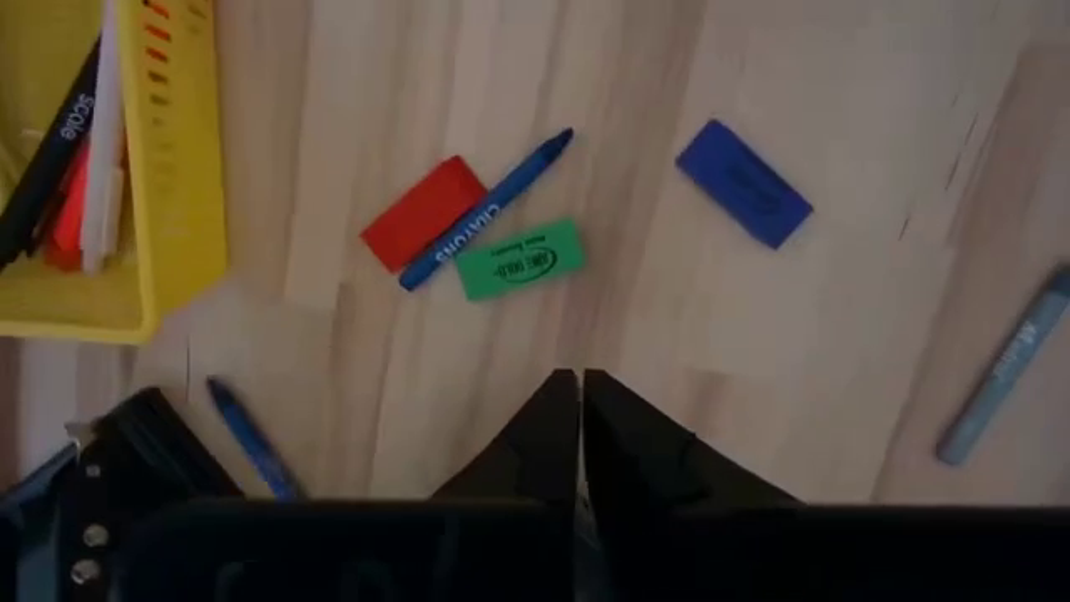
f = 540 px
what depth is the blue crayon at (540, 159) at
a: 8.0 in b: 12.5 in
a
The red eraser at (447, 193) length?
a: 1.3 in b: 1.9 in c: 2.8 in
b
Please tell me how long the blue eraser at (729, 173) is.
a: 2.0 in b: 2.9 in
a
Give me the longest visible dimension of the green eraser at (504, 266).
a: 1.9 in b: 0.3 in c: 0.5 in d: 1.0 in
a
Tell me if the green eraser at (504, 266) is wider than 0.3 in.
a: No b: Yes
b
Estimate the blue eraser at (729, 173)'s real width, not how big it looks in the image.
0.9 in.
